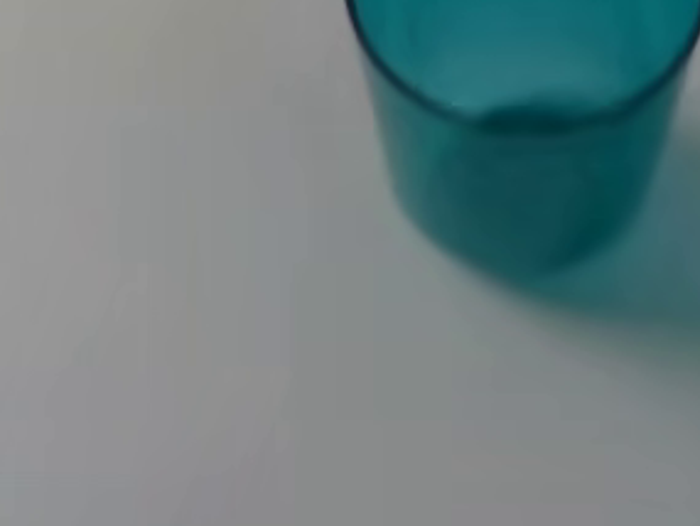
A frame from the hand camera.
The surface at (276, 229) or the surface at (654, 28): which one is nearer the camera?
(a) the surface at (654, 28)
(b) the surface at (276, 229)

a

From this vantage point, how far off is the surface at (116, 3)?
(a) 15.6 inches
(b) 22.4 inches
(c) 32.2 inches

a

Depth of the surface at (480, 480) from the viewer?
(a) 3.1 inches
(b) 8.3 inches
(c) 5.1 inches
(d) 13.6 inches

d

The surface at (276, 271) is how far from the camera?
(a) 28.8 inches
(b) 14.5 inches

b

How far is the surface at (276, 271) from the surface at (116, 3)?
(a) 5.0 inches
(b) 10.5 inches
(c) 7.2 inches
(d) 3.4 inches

d

